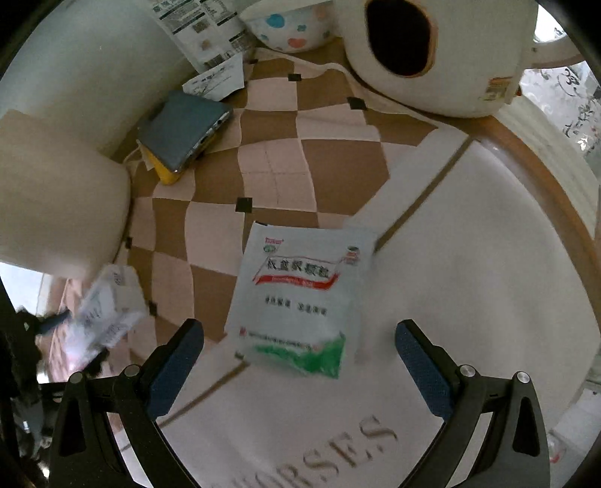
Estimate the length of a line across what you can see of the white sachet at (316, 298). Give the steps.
Physical size: about 7.4 cm
Opposite edges: (236, 284), (361, 306)
Size in the image = sqrt((361 - 236)^2 + (306 - 284)^2) = 127 px
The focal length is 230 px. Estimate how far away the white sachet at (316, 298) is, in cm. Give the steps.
Depth = focal length * physical size / size in the image = 230 * 7.4 / 127 = 13.4 cm
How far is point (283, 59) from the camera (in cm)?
18.3
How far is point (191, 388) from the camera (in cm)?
13.9
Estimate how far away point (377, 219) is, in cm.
12.5
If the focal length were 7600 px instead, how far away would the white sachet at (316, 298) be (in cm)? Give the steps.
Depth = focal length * physical size / size in the image = 7600 * 7.4 / 127 = 442.8 cm
